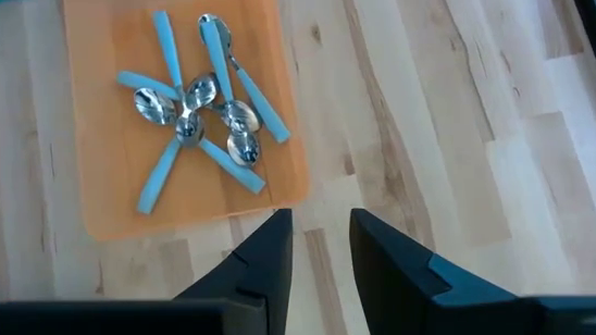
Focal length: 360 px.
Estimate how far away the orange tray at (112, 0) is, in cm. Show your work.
True size: about 22.6 cm
Edge pixels: (74, 108), (289, 88)
Apparent size = sqrt((289 - 74)^2 + (108 - 88)^2) = 216 px
Distance from the camera = focal length * true size / apparent size = 360 * 22.6 / 216 = 37.7 cm
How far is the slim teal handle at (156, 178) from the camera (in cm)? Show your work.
True size: about 8.1 cm
Edge pixels: (141, 213), (175, 137)
Apparent size = sqrt((175 - 141)^2 + (213 - 137)^2) = 83 px
Distance from the camera = focal length * true size / apparent size = 360 * 8.1 / 83 = 35.1 cm
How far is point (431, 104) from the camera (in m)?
0.364
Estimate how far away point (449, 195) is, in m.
0.350
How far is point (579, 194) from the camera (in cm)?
34.8
